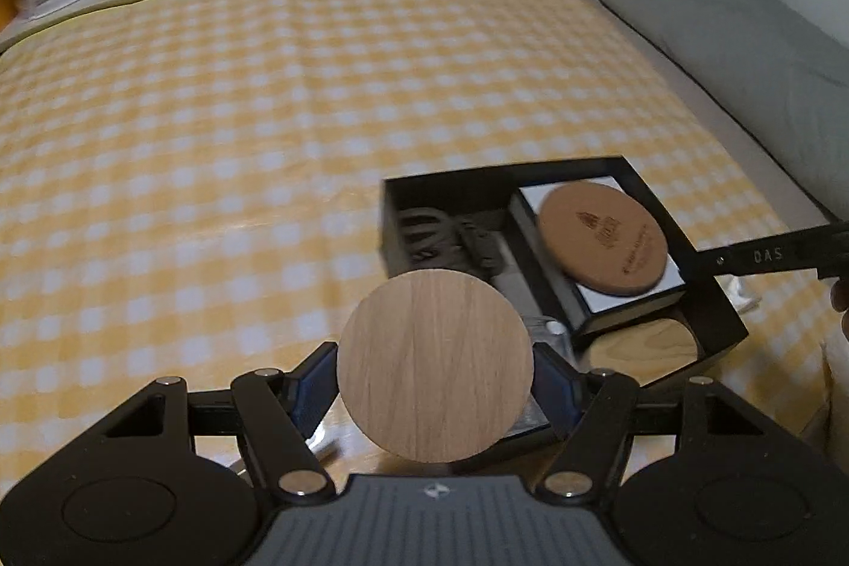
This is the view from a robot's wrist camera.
Q: Point to a printed logo.
A: <605, 227>
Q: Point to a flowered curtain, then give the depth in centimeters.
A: There isn't a flowered curtain in this view.
Q: Does this frame include the round pale-wood disc? (yes/no)
A: yes
Q: Where in the image do you see an open black rectangular box, and how far from the camera (in centimeters)?
A: <710, 290>, 26.1 cm
Q: Locate a yellow-and-white checked cloth with one point.
A: <207, 145>
